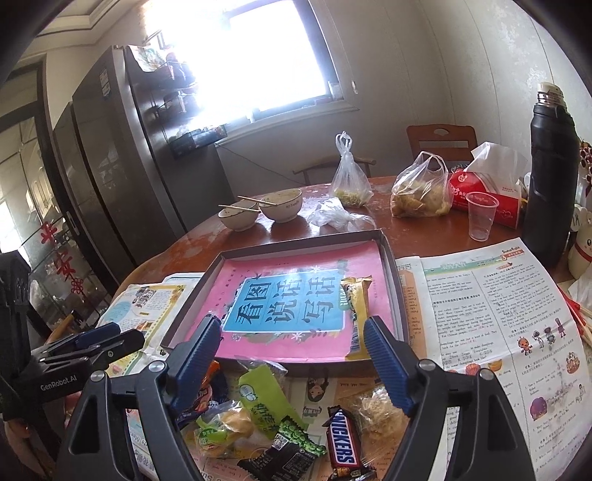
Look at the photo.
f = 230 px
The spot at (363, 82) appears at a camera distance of 94.6 centimeters.
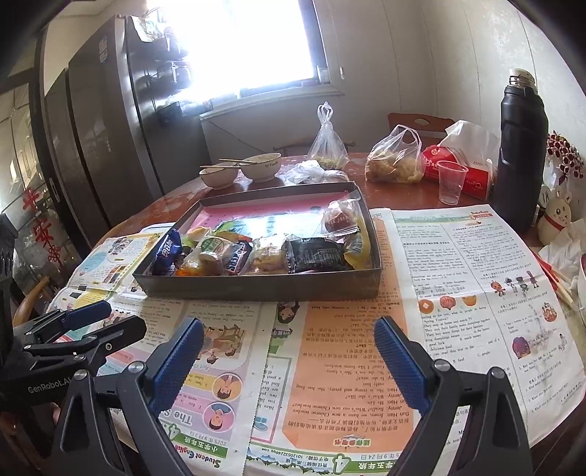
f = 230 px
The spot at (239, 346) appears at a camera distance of 19.5 centimeters.
